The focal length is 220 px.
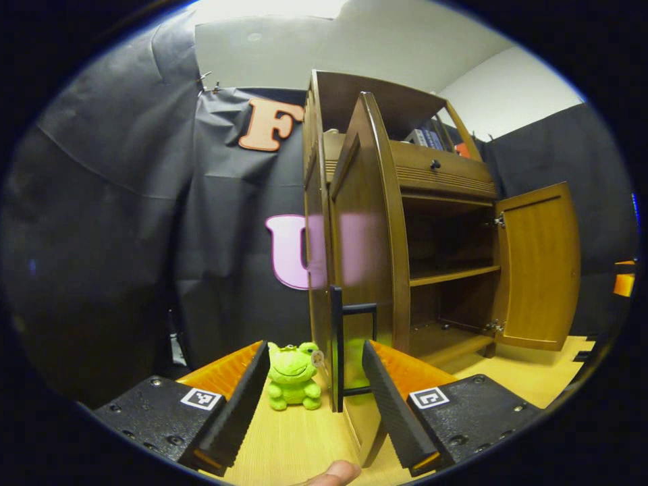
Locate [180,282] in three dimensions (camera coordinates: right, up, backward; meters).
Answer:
(-0.369, -0.115, -0.458)

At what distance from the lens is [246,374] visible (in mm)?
88

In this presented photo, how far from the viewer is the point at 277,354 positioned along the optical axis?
1.385 ft

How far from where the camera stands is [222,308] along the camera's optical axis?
1.812 feet

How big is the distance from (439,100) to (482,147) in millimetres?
764

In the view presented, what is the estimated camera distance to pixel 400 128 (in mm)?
805

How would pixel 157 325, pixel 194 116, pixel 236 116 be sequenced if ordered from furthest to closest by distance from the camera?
pixel 236 116 > pixel 194 116 > pixel 157 325

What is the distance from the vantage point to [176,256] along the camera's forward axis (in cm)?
45.5

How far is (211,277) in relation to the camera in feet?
1.749

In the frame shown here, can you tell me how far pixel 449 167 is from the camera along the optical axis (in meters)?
0.435

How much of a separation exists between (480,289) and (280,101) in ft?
3.843

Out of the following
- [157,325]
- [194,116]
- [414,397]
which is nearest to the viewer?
[414,397]

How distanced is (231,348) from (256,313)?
160mm

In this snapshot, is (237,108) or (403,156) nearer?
(403,156)

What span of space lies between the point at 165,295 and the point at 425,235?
0.889 m

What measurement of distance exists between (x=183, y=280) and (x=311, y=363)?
395 millimetres

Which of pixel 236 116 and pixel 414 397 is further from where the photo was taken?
pixel 236 116

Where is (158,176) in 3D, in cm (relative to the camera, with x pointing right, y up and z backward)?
(-37.5, 17.5, -36.2)

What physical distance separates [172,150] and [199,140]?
7.89 inches

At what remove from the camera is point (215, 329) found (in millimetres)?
522

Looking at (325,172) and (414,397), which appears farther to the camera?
(325,172)

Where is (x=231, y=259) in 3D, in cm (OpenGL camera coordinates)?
(-27.1, -5.5, -59.2)

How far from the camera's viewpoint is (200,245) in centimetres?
51.8
